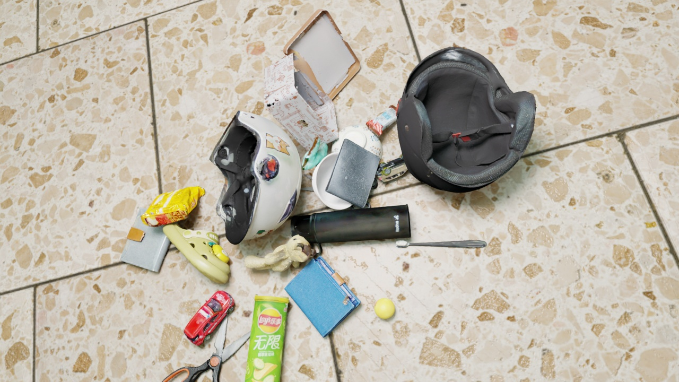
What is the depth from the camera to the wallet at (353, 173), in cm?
100.4
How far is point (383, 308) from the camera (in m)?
0.931
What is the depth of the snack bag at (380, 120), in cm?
106.8
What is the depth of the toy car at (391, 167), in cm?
103.8
